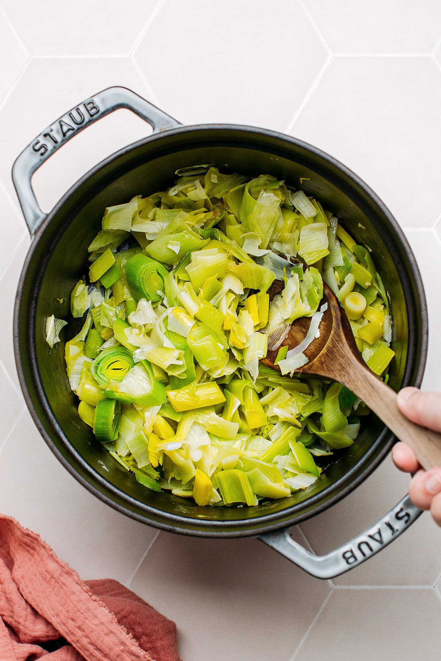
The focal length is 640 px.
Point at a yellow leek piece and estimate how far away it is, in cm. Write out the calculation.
Location: (196, 397)
Endpoints: (168, 400), (223, 393)
Span in the image = sqrt((223 - 168)^2 + (400 - 393)^2) = 55 px
Actual span: about 3.6 cm
Depth = focal length * actual span / span in the image = 640 * 3.6 / 55 = 41.9 cm
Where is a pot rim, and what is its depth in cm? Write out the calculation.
Location: (205, 523)
Endpoints: (185, 533), (261, 130)
Span in the image = sqrt((261 - 185)^2 + (533 - 130)^2) = 410 px
Actual span: about 23.6 cm
Depth = focal length * actual span / span in the image = 640 * 23.6 / 410 = 36.8 cm
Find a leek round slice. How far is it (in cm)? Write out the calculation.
Location: (145, 278)
Endpoints: (135, 255), (156, 300)
Span in the image = sqrt((156 - 135)^2 + (300 - 255)^2) = 50 px
Actual span: about 3.3 cm
Depth = focal length * actual span / span in the image = 640 * 3.3 / 50 = 42.2 cm
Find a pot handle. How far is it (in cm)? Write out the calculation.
Location: (71, 130)
Endpoints: (14, 186), (137, 94)
Span in the image = sqrt((137 - 14)^2 + (186 - 94)^2) = 154 px
Actual span: about 8.7 cm
Depth = focal length * actual span / span in the image = 640 * 8.7 / 154 = 36.2 cm
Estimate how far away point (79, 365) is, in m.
0.429
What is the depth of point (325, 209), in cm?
42.7
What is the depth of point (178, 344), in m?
0.418
